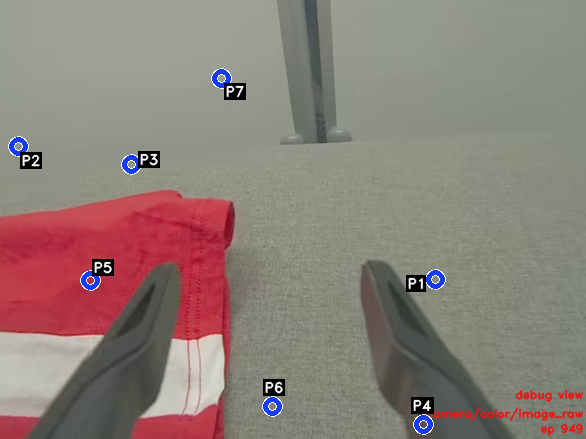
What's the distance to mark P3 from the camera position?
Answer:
0.426 m
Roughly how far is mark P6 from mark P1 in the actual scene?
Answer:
0.113 m
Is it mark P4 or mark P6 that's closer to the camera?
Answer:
mark P4
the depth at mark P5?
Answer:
0.214 m
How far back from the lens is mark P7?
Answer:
0.671 m
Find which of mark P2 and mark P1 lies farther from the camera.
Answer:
mark P2
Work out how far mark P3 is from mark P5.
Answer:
0.236 m
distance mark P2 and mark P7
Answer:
0.411 m
